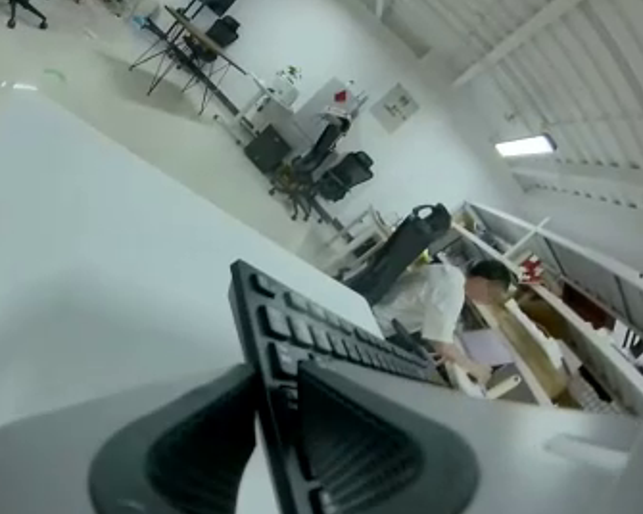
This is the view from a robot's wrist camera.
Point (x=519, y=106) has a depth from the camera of 293 centimeters.
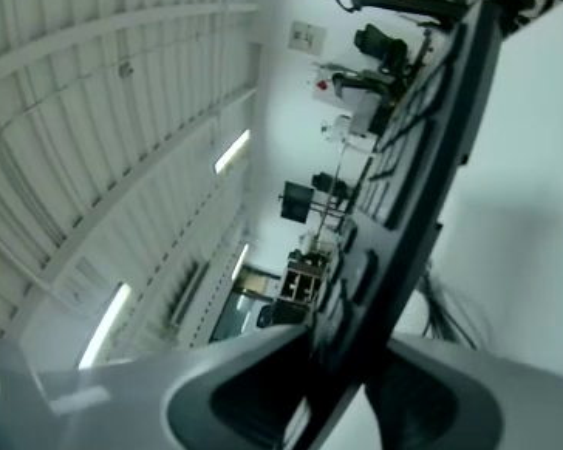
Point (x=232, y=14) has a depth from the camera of 271 centimeters.
